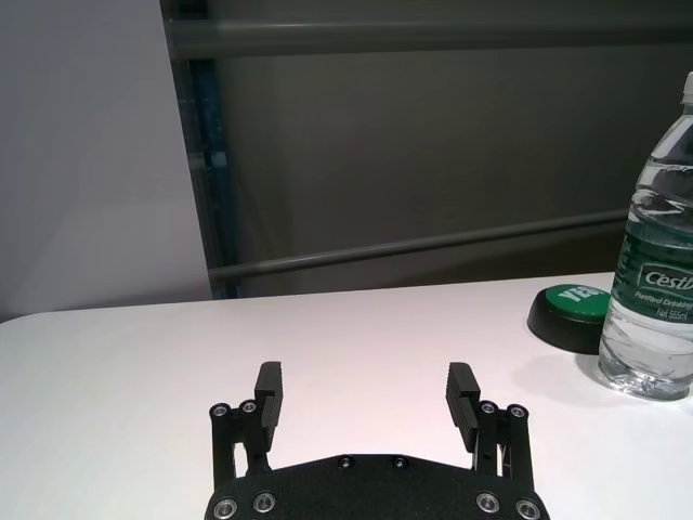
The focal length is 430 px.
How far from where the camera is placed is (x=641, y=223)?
11.06 inches

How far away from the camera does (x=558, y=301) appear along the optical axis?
38.5 centimetres

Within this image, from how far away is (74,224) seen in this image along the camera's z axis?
1.510ft

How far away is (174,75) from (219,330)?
10.89 inches

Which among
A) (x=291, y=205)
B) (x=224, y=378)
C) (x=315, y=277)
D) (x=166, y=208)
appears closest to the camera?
(x=224, y=378)

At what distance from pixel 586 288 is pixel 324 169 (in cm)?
57.5

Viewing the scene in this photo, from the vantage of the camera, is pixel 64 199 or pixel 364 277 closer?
pixel 64 199

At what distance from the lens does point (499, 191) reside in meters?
0.973

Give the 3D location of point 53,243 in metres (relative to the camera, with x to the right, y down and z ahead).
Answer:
(-0.318, -0.018, 0.462)

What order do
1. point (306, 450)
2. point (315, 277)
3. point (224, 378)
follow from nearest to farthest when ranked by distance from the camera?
point (306, 450) → point (224, 378) → point (315, 277)

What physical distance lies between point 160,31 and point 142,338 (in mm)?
305

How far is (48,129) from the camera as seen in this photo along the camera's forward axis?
42.1cm

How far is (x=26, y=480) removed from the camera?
27.1cm

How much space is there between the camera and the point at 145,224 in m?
0.478

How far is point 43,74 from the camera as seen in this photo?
1.321ft

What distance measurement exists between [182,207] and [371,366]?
0.280 metres

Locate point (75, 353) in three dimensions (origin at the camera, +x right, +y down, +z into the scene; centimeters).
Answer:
(-26.0, 9.2, 40.9)

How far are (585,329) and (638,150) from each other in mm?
894

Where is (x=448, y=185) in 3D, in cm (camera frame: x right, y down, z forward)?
(23.5, -16.3, 93.9)

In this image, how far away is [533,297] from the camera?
47.2 cm

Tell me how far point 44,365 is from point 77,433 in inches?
4.78

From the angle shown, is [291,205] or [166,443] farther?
[291,205]

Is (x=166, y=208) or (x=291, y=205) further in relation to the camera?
(x=291, y=205)
